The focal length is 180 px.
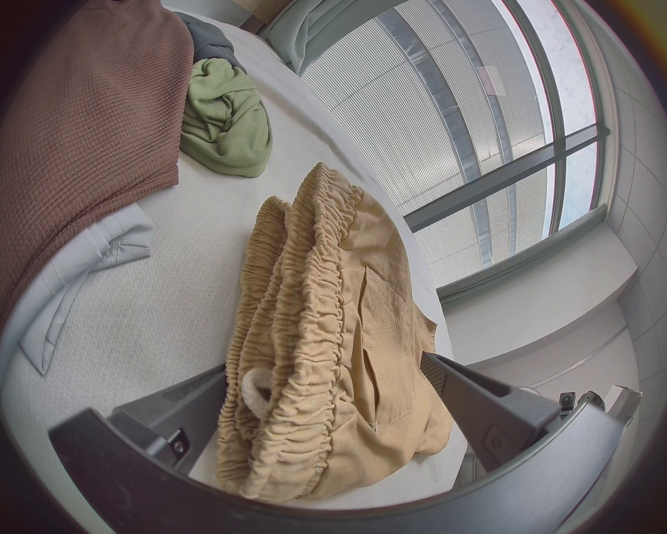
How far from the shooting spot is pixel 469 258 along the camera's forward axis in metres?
1.62

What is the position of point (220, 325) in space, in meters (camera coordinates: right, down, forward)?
(-0.060, 0.031, 0.083)

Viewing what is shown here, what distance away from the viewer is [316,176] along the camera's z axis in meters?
0.09

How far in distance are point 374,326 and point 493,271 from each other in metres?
2.09

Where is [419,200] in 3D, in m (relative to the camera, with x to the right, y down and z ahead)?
(0.672, -0.528, 1.283)

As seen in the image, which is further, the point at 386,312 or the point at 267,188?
the point at 386,312

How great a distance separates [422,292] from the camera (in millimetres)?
600

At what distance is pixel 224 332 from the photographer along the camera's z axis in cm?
8.3

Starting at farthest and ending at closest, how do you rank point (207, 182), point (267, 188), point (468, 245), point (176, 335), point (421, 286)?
point (468, 245)
point (421, 286)
point (267, 188)
point (207, 182)
point (176, 335)

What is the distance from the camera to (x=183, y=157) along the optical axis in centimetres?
9.1

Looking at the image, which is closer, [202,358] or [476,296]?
[202,358]

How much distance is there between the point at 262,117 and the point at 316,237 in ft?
0.49

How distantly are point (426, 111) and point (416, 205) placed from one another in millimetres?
694

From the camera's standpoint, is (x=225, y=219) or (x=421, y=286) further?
(x=421, y=286)

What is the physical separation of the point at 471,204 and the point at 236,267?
1538 mm

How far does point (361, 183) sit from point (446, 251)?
151.3 cm

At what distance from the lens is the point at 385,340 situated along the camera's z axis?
0.16 metres

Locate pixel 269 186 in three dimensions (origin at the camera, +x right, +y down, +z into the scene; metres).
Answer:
(-0.060, -0.076, 0.155)

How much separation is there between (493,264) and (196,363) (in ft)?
7.43

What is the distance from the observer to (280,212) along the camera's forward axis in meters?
0.11

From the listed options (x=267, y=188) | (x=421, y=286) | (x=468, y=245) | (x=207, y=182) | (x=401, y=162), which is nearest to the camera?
(x=207, y=182)

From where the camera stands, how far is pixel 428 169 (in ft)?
3.63

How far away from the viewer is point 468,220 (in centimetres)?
133.9
